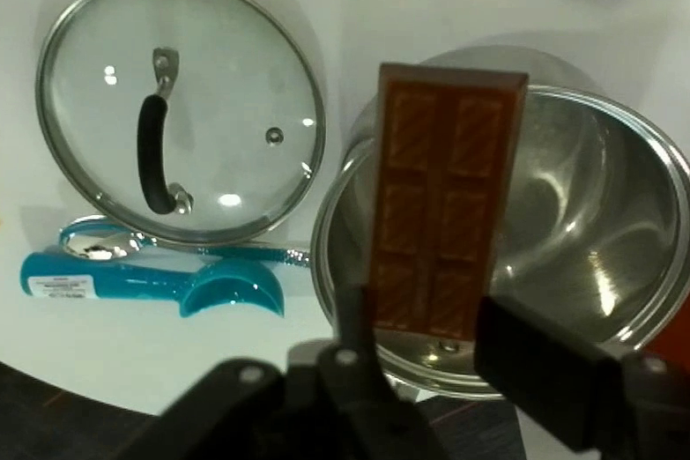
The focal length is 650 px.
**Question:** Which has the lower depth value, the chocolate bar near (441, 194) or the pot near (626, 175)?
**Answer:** The chocolate bar

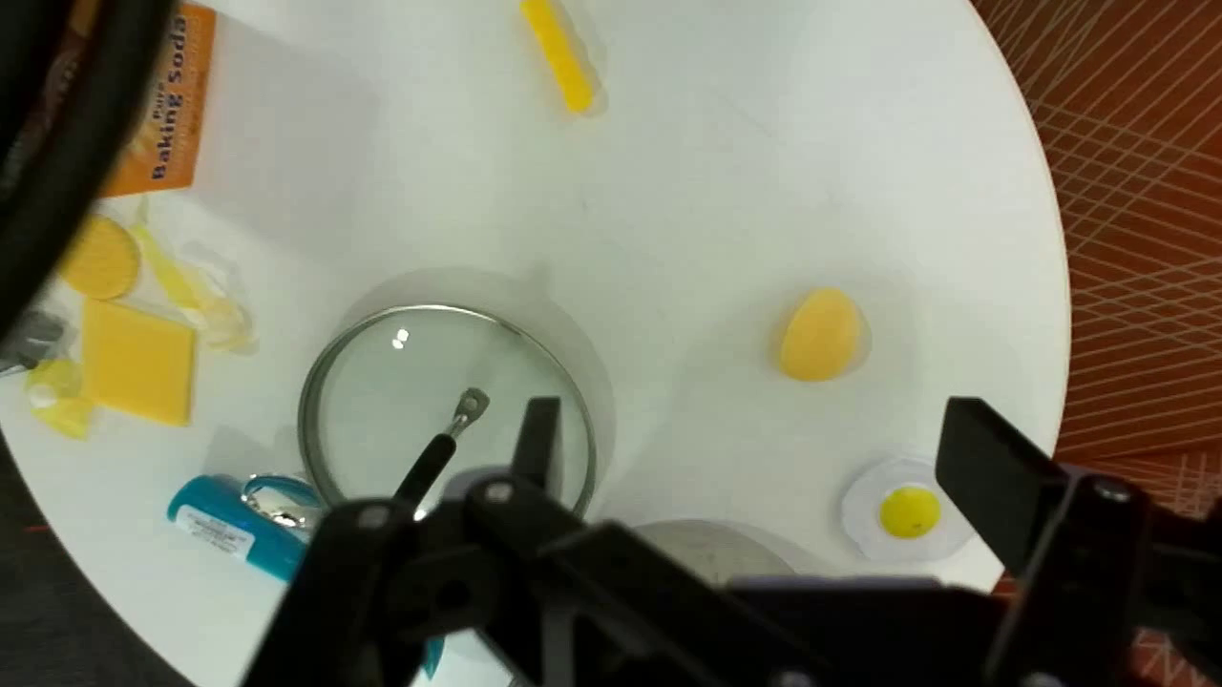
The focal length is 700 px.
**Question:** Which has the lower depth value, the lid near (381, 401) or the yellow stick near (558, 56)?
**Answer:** The yellow stick

